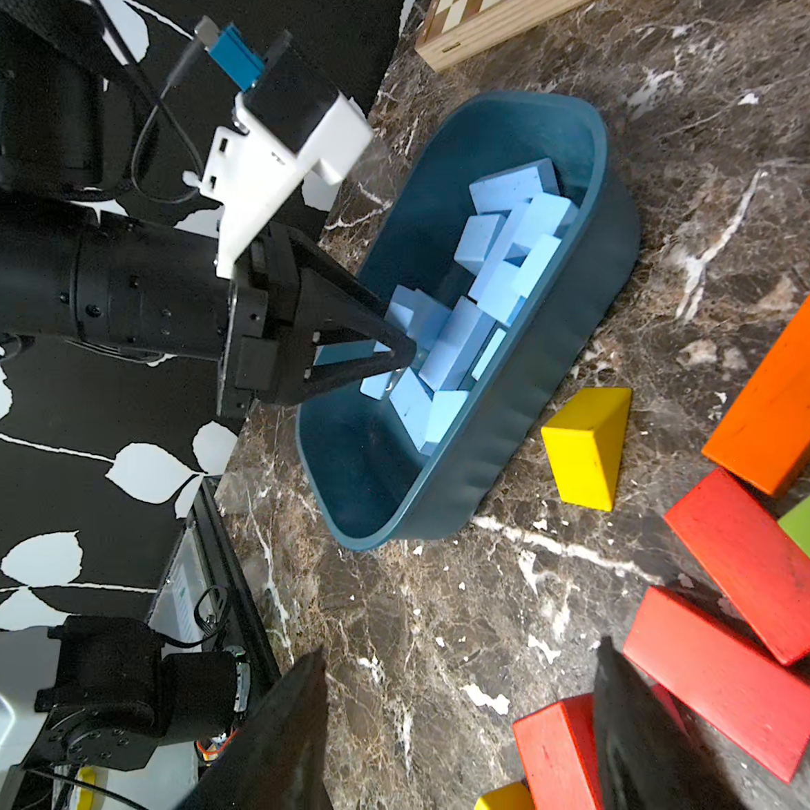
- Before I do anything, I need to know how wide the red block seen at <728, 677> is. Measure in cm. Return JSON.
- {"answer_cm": 3.0}
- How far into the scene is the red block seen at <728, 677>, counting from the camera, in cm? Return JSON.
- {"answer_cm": 16.2}
